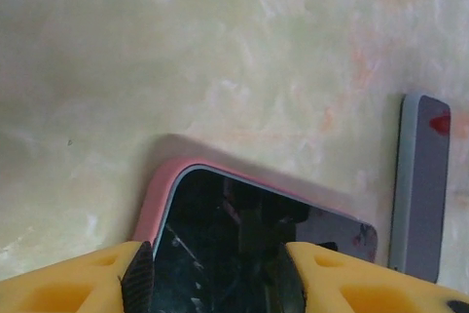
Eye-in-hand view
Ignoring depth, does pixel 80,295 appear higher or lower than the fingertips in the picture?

lower

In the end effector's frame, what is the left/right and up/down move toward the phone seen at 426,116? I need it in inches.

right by 6.1 in / down by 2.5 in

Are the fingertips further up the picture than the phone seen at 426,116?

no

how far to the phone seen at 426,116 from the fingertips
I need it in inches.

9.7 in

